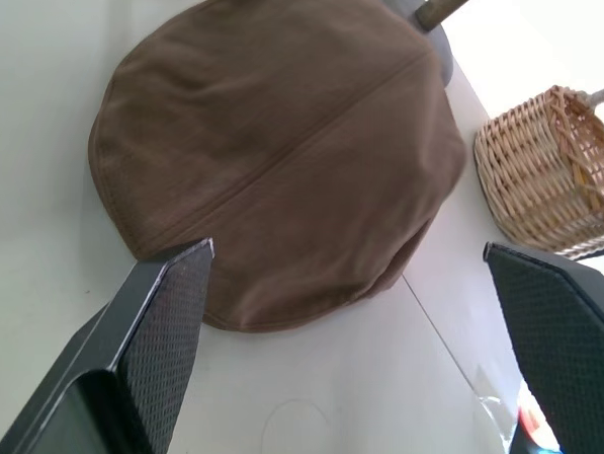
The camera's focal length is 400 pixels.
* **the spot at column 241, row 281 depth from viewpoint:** 188 millimetres
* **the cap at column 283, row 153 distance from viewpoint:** 191 millimetres
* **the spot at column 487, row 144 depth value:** 485 millimetres
